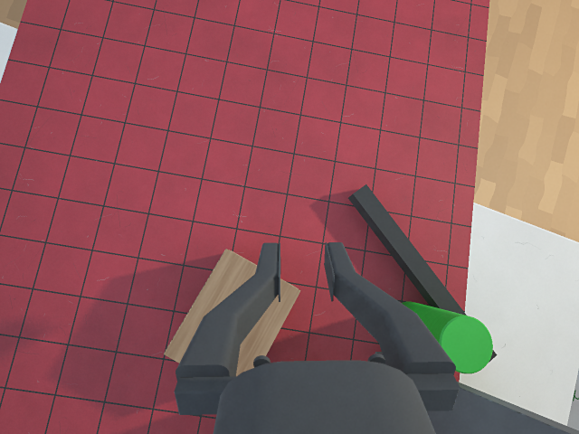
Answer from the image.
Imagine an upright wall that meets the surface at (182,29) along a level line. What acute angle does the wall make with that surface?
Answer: 90 degrees
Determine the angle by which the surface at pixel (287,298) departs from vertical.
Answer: 90 degrees
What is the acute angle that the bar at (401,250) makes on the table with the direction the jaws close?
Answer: 54 degrees
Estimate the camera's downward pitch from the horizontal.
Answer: 81 degrees
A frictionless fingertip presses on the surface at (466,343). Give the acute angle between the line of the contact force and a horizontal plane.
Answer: 90 degrees
